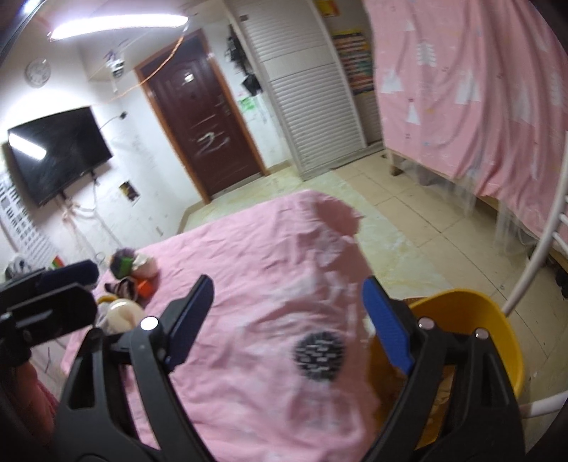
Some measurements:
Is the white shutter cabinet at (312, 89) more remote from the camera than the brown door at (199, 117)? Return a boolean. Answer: False
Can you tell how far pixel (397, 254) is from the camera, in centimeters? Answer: 108 cm
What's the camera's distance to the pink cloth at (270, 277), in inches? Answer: 9 in
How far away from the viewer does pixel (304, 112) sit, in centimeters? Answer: 181 cm
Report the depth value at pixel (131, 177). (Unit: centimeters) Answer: 169 cm
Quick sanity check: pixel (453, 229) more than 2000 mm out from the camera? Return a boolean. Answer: False
